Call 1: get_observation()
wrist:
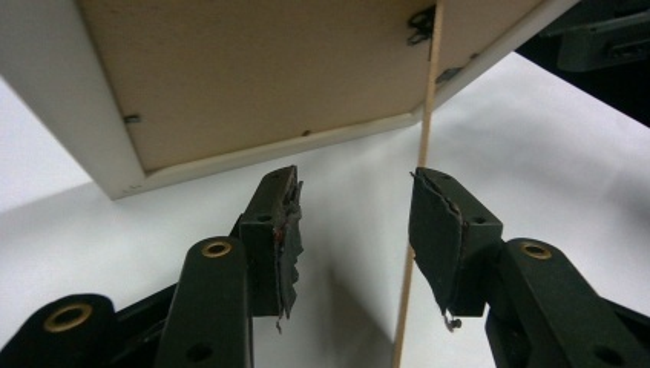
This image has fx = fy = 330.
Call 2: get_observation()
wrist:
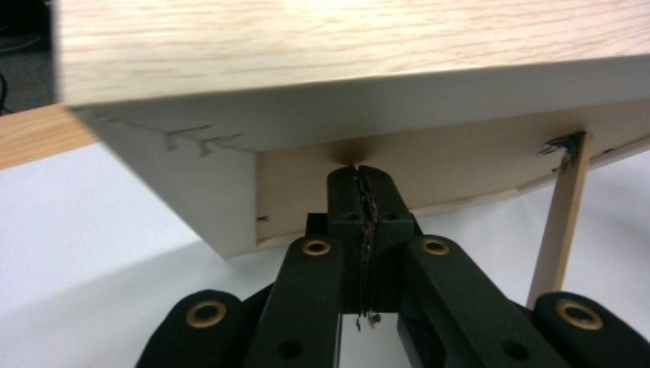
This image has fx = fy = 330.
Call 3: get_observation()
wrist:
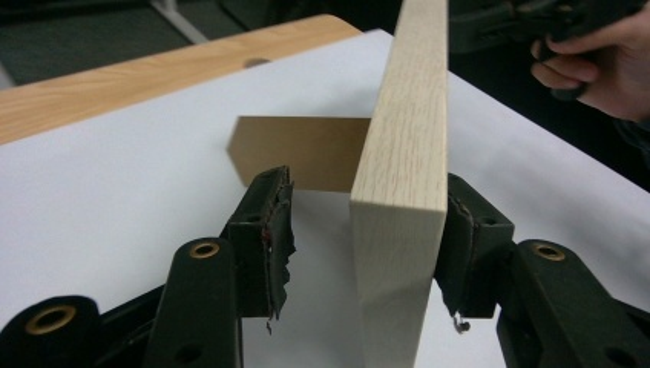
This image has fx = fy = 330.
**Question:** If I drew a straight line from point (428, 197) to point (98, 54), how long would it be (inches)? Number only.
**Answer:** 64.6

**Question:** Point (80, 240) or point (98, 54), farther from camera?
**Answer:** point (98, 54)

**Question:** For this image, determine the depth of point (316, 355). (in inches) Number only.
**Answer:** 8.7

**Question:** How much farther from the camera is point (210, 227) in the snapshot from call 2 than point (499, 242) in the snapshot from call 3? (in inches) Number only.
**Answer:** 3.2

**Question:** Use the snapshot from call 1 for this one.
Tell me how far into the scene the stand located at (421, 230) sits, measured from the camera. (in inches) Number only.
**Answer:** 3.9

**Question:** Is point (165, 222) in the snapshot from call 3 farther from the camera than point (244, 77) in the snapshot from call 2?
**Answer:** Yes

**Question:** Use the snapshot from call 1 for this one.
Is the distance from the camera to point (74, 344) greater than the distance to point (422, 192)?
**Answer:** No

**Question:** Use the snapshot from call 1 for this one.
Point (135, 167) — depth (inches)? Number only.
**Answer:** 7.0

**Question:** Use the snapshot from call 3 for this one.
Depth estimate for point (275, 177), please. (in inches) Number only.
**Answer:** 3.9

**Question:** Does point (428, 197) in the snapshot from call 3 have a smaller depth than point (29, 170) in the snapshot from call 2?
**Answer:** Yes

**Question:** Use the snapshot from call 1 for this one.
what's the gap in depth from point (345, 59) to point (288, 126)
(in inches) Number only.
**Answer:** 2.0

